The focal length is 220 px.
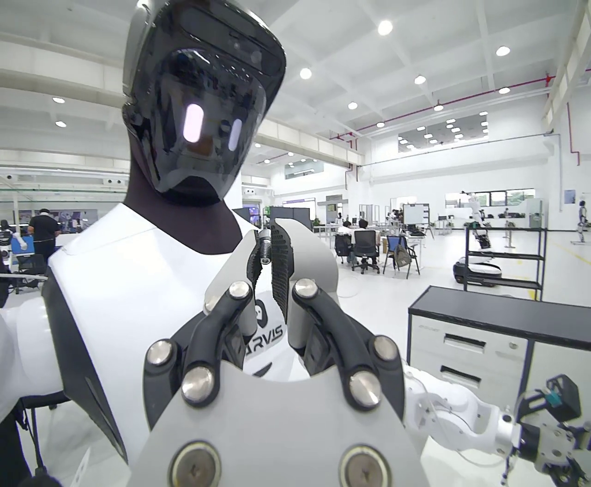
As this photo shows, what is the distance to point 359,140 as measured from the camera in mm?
7217

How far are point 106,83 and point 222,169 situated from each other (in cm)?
443.3

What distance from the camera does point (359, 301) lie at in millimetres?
3086

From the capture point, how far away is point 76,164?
5041 mm

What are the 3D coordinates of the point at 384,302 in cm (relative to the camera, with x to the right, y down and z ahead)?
(136.8, 93.2, 300.7)

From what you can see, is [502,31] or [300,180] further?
[300,180]

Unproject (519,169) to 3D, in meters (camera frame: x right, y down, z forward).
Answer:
(5.824, -1.633, 5.014)

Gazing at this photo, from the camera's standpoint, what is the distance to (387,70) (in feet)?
14.33

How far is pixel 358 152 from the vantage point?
282.43 inches

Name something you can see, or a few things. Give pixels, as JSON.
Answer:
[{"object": "small metal bolt", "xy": [264, 246]}]

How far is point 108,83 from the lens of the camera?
319.1 cm

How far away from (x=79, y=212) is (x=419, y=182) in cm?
886.9

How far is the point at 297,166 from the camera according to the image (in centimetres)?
648.1

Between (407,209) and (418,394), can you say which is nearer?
(418,394)

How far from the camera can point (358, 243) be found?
15.225 ft

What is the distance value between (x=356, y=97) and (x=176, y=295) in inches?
244.13

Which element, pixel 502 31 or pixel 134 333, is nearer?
pixel 134 333

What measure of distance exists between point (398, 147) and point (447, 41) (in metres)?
3.22
